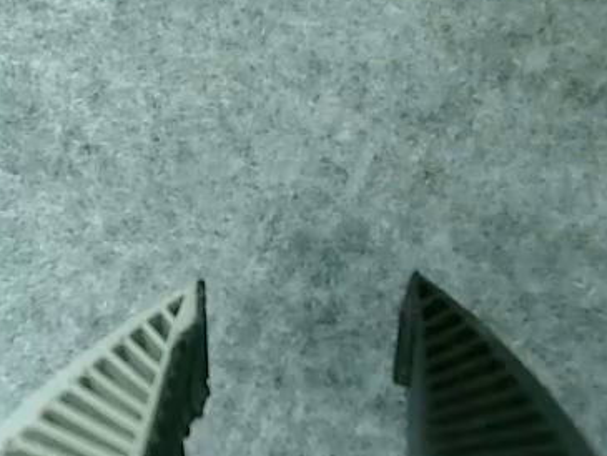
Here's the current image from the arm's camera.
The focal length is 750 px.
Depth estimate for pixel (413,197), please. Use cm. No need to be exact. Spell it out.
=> Sixteen centimetres
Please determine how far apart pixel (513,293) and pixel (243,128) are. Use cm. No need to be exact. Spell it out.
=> Seven centimetres
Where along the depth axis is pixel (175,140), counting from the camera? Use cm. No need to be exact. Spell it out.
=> Sixteen centimetres
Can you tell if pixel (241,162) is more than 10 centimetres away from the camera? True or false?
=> True
